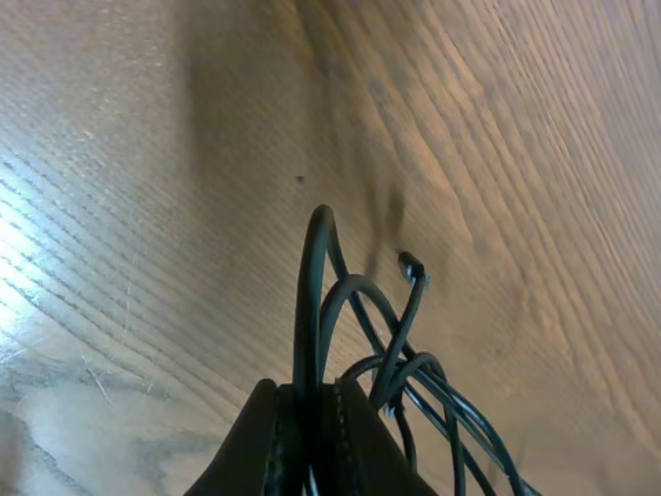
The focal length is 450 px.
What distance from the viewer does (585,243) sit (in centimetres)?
35.7

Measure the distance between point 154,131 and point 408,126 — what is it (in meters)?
0.139

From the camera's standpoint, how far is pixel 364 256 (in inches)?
10.63

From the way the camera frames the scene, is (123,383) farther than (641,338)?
No

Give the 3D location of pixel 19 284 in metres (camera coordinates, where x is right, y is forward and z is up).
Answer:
(-0.140, 0.194, -0.016)

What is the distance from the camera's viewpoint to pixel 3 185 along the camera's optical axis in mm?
181

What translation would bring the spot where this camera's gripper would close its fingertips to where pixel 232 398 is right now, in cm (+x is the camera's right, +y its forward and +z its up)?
(-5.2, 16.2, -5.4)

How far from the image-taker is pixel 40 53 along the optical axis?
0.574ft

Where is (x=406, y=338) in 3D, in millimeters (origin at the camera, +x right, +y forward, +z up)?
(51, 302, -60)

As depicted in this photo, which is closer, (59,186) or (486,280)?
(59,186)

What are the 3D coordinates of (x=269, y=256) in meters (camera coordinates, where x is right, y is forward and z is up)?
(-0.034, 0.243, -0.005)

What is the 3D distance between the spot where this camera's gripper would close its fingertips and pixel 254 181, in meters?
0.153

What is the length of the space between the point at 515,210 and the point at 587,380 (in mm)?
204

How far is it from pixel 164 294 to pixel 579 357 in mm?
353

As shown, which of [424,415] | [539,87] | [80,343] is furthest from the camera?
[424,415]

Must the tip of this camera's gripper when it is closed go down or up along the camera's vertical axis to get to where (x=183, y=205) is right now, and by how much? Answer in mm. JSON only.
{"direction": "up", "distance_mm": 54}

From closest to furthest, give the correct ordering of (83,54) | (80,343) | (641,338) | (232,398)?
1. (83,54)
2. (80,343)
3. (232,398)
4. (641,338)

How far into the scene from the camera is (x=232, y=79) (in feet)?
0.690

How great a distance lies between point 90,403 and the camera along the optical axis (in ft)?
0.727

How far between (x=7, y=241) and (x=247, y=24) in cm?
14.5

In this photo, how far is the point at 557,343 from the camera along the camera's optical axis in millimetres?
376

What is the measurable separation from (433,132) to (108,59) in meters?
0.176

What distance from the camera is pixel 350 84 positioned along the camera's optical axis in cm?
23.7

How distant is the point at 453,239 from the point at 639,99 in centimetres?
18.7

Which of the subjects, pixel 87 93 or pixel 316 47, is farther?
pixel 316 47

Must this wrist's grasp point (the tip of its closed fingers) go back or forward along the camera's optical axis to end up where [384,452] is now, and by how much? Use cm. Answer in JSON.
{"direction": "back", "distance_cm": 2.9}

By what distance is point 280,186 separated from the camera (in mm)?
235
